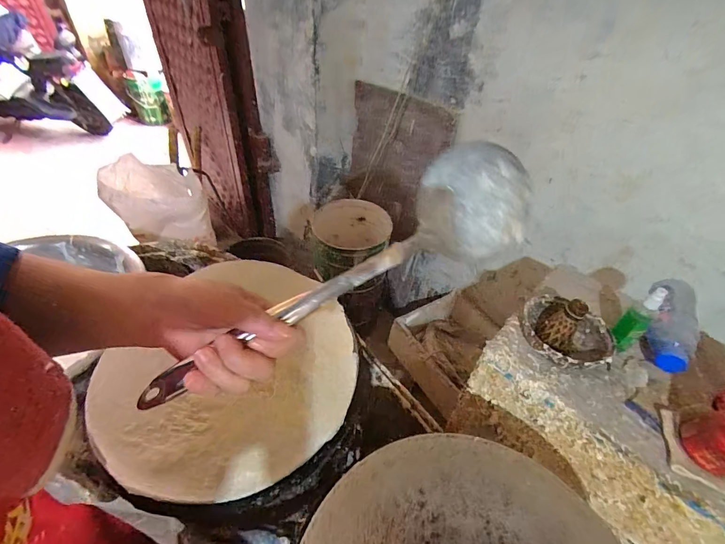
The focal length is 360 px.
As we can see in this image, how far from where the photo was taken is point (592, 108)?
0.943 metres

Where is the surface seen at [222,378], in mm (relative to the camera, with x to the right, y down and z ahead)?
(-99, 75, 257)

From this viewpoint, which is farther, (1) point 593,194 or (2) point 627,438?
(1) point 593,194

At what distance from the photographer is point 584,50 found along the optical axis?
869 mm

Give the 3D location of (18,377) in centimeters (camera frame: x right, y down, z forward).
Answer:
(-18.8, 5.8, 19.9)

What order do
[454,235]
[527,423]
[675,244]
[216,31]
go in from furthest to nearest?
[216,31]
[675,244]
[527,423]
[454,235]

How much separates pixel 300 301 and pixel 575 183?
103.3cm

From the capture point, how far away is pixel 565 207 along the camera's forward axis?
107.7cm

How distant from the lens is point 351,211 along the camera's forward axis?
58.63 inches

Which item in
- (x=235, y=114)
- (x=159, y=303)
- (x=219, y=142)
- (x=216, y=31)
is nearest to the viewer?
(x=159, y=303)

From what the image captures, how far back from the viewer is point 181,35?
62.39 inches

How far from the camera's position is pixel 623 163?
943 mm

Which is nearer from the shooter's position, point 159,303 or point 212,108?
point 159,303

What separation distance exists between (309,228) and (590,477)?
1.441 metres

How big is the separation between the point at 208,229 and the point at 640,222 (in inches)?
51.44

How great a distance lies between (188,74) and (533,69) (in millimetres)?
1509

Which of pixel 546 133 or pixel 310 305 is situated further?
pixel 546 133

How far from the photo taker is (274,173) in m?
1.700

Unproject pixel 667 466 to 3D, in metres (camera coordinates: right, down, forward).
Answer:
(0.419, 0.267, 0.500)

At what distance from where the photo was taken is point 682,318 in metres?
0.636

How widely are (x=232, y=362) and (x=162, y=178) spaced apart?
4.337ft

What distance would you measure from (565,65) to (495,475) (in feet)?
3.216

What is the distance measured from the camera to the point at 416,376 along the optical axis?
1376 mm
